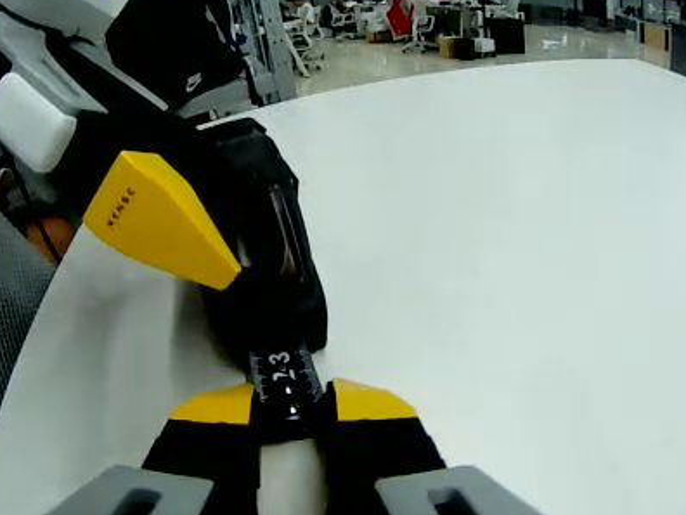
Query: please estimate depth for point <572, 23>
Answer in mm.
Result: approx. 4279 mm
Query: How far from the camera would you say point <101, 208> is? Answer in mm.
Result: approx. 90 mm
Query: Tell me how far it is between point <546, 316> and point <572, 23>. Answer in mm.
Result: approx. 6769 mm
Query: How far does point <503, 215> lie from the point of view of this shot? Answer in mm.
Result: approx. 208 mm
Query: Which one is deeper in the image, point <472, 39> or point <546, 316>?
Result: point <472, 39>
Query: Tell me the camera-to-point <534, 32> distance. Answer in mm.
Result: approx. 4152 mm
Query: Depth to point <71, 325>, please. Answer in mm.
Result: approx. 170 mm
